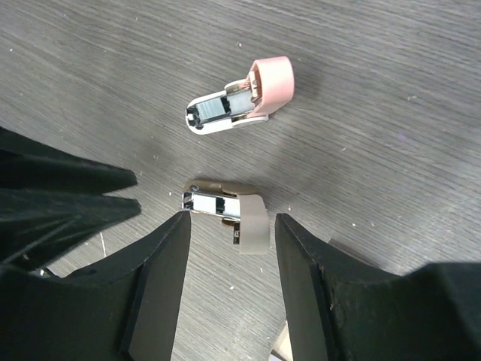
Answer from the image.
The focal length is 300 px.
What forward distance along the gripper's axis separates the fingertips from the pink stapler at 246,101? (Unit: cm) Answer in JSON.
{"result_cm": 8.2}
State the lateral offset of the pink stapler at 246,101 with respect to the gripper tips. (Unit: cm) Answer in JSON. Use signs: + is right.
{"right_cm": 0.8}
